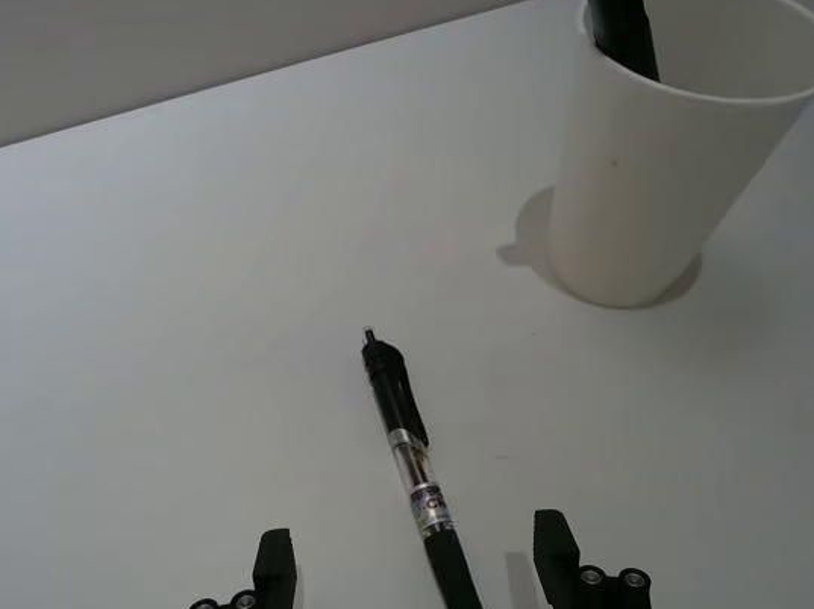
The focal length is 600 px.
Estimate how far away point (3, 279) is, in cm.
26.4
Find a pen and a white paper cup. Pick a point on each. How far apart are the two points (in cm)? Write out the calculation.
Pen: pixel (623, 31), depth ~ 17.8 cm
White paper cup: pixel (661, 156), depth ~ 19.7 cm
Difference across the image ~ 3.8 cm
Depth difference = 19.7 - 17.8 = 1.9 cm
Distance = sqrt(difference across the image**2 + depth difference**2) = sqrt(3.8**2 + 1.9**2) = 4.2 cm
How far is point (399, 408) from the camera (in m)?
0.228
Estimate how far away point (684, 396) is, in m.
0.245
